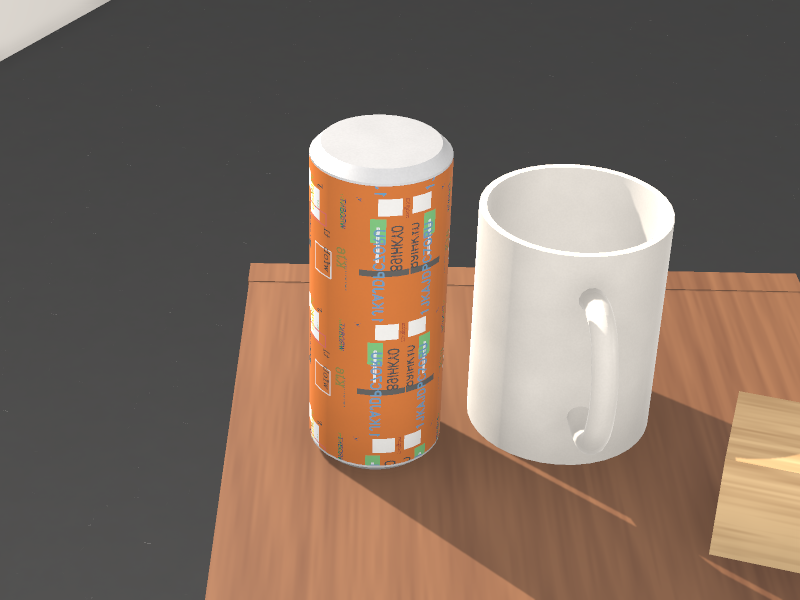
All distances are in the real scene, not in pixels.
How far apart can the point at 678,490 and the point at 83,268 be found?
2790 mm

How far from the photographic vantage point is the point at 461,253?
340.1 cm

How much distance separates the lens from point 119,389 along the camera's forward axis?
2936mm

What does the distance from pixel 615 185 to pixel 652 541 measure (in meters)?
0.146

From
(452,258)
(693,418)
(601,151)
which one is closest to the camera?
(693,418)

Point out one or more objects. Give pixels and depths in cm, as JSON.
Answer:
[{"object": "can", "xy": [378, 288], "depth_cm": 58.2}]

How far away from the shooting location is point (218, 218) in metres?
3.503

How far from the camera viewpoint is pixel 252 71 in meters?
4.190

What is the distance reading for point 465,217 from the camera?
3.539m

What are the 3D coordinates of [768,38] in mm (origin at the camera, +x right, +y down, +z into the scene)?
(1044, -741, 4489)

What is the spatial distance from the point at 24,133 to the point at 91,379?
3.566 ft

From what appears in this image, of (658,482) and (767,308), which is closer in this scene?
(658,482)

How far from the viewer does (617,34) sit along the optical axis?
448.2cm

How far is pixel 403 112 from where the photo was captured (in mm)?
4000

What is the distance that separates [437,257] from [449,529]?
10.4 centimetres

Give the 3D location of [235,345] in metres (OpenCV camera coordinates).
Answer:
(-0.319, 0.088, 3.072)

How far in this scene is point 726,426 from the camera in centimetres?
66.3

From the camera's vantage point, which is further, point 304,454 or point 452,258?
point 452,258
